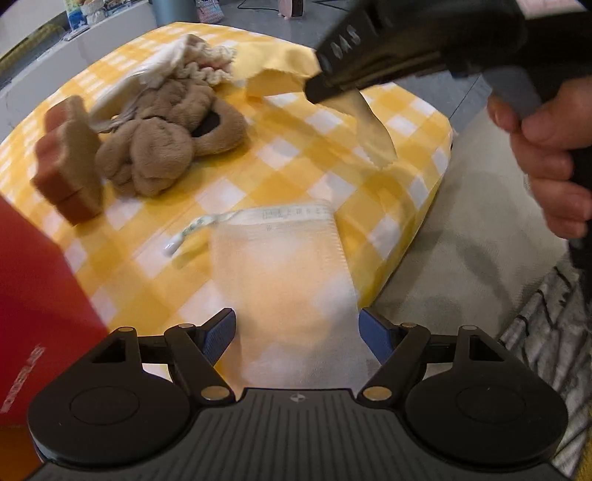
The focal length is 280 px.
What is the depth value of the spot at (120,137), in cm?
Depth: 15.0 cm.
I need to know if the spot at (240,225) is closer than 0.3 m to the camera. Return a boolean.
True
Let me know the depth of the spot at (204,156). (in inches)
Depth: 7.9 in.
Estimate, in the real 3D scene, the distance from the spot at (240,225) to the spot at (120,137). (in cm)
10.7 cm
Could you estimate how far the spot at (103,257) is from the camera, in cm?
16.3 cm.
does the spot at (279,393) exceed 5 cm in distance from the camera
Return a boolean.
True
